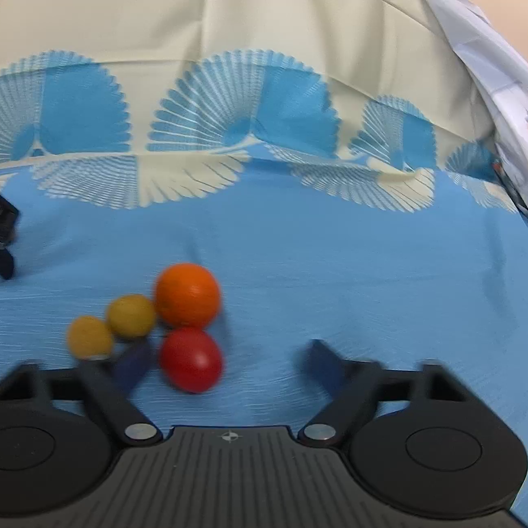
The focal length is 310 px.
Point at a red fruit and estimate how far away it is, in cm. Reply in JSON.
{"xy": [192, 360], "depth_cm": 12.9}
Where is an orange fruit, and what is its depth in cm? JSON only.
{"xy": [189, 295], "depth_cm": 14.8}
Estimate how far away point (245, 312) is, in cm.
17.0
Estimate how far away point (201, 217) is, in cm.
24.4
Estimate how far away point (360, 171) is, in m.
0.351
